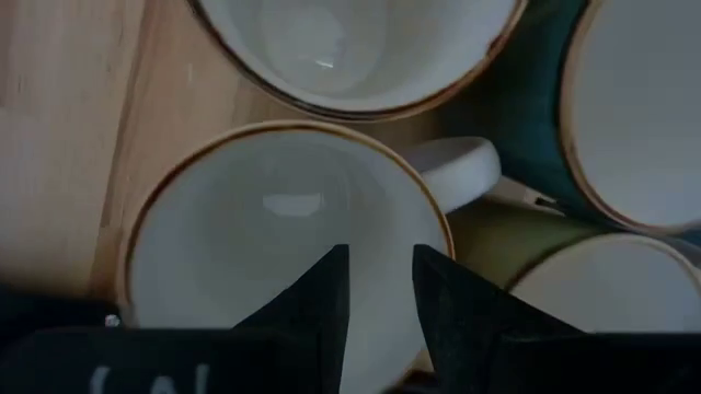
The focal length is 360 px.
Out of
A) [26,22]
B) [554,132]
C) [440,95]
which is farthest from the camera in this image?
[26,22]

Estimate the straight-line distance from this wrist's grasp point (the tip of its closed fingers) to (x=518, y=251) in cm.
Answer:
5.3

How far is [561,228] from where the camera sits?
13.7 cm

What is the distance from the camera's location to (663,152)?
12.3 cm

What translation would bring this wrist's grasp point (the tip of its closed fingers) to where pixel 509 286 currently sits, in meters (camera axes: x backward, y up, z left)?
(-0.006, -0.009, -0.041)

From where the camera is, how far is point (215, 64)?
0.236 m

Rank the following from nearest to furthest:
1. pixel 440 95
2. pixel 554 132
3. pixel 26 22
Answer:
pixel 440 95 < pixel 554 132 < pixel 26 22

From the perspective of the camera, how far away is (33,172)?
0.760 feet

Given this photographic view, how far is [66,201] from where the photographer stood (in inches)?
9.43

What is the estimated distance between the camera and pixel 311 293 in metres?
0.072

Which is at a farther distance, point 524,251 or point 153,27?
point 153,27

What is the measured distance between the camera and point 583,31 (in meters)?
0.098

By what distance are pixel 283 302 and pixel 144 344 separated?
0.034 meters

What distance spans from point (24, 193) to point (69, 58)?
0.094 metres

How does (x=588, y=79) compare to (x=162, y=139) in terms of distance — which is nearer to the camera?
(x=588, y=79)

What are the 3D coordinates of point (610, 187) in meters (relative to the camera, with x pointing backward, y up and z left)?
(-0.123, 0.005, -0.090)

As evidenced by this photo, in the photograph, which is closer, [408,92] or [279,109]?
[408,92]

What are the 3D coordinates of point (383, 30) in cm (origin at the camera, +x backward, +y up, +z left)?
(-21.4, 10.3, -1.9)

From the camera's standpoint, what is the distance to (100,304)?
0.240 m

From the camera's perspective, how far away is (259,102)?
247 millimetres

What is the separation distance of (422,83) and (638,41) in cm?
7.2

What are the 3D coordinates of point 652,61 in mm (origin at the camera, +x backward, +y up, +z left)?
(-114, 45, -97)

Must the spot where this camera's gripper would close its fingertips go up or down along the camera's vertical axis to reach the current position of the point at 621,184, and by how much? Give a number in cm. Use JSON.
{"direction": "up", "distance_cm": 2.5}

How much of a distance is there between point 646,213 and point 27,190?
34.1 centimetres

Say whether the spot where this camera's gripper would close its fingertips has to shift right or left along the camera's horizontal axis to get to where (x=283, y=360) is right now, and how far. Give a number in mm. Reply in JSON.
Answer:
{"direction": "left", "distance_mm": 17}

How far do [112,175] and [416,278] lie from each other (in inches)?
9.27

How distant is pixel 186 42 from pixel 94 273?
0.176 meters
